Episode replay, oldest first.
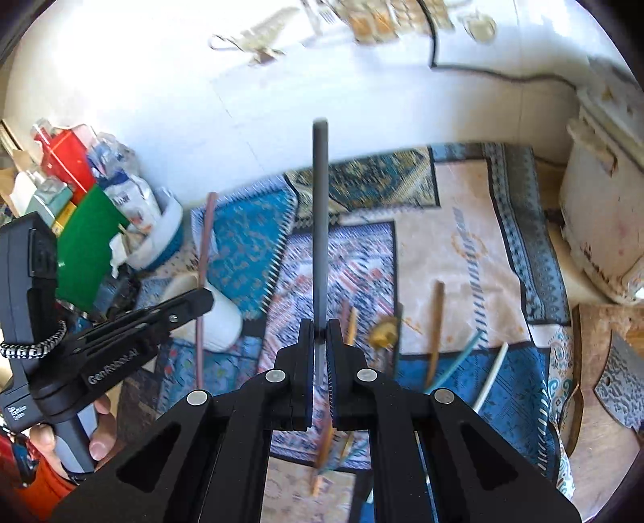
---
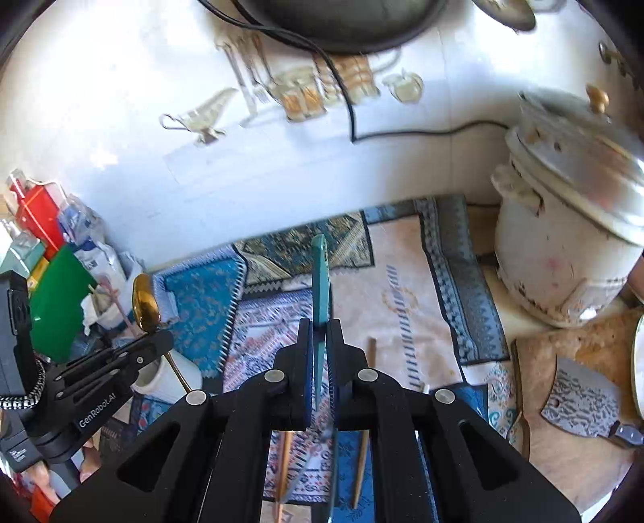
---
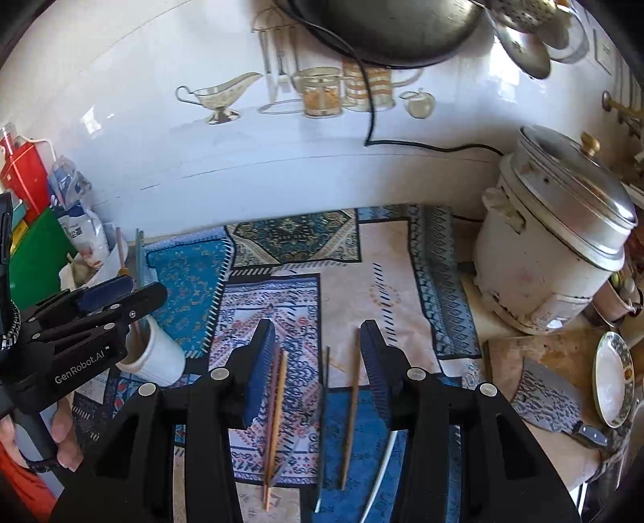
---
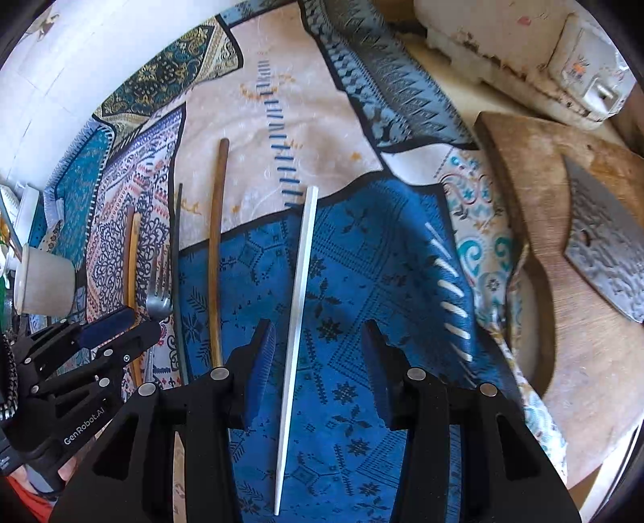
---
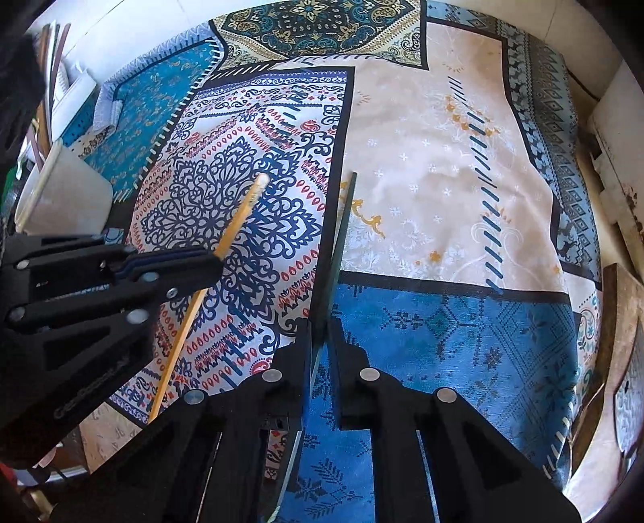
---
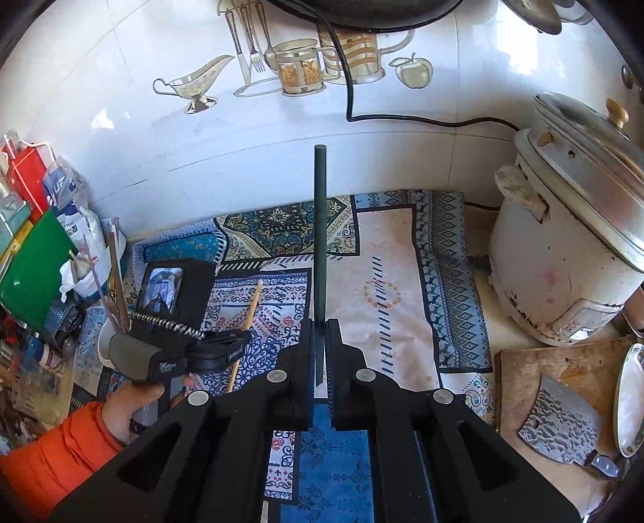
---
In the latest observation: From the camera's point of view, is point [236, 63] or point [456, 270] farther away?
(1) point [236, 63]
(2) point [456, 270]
2

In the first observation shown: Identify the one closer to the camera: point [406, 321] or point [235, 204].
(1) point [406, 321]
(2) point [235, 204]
1

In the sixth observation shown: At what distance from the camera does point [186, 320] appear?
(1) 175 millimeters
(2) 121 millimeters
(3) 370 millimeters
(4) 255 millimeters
1

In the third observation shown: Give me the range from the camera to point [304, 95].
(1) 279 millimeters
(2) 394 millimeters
1

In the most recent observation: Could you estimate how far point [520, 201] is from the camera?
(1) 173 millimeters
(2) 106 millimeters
1

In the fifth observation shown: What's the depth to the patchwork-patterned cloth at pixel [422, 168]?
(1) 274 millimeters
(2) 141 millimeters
2

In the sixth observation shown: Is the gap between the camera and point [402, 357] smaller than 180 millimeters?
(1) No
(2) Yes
1

